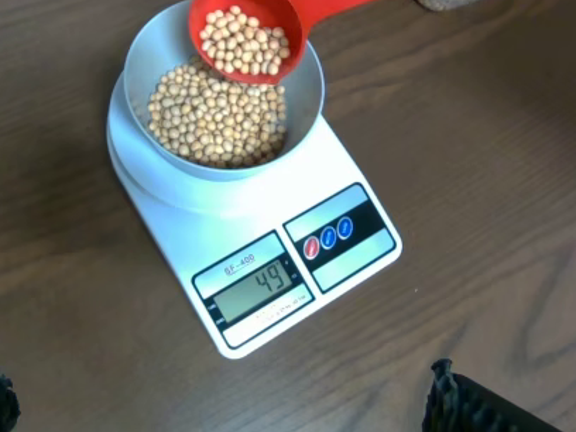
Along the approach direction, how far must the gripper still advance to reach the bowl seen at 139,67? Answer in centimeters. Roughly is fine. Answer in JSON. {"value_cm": 23}
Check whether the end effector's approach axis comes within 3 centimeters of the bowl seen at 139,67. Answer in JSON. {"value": false}
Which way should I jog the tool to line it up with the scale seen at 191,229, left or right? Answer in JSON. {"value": "left"}
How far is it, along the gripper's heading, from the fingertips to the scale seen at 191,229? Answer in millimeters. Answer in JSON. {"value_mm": 208}
